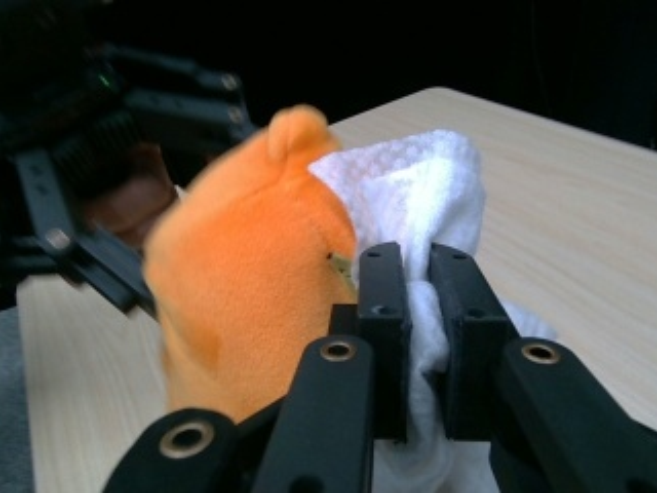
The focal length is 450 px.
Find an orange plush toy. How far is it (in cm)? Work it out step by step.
Position in the image: (247, 282)
Edge pixels: (149, 285), (353, 248)
Span in the image = sqrt((353 - 149)^2 + (285 - 248)^2) = 207 px
Physical span: about 5.3 cm
Depth = focal length * physical span / span in the image = 450 * 5.3 / 207 = 11.5 cm
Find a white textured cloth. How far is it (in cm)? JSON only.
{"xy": [405, 181], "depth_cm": 13.3}
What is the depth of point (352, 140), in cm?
57.3
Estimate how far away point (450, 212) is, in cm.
12.5
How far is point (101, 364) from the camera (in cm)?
32.5
